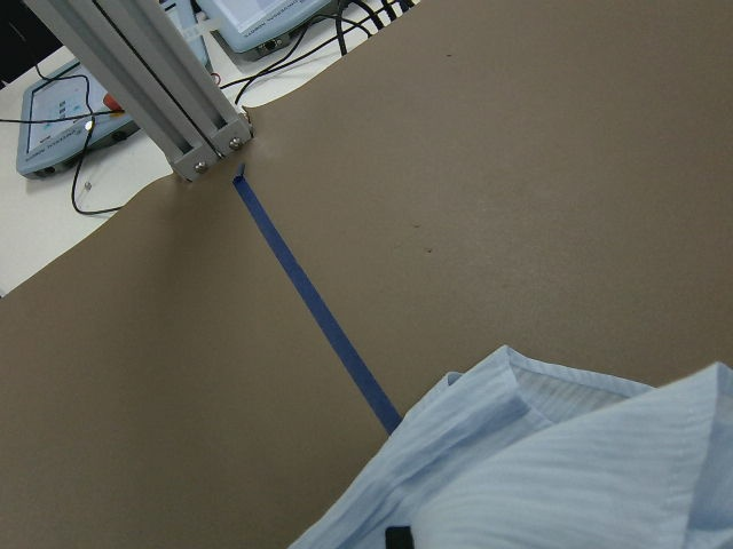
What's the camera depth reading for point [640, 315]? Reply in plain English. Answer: It's 25.4 centimetres away.
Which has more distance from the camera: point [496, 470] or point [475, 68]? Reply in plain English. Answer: Point [475, 68] is farther.
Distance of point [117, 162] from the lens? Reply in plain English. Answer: I'd estimate 68.1 centimetres.
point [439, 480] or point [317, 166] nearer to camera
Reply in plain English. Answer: Point [439, 480] is closest.
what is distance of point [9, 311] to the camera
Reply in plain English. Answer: Looks like 42.5 centimetres.
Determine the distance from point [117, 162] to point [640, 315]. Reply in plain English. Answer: Looks like 64.3 centimetres.
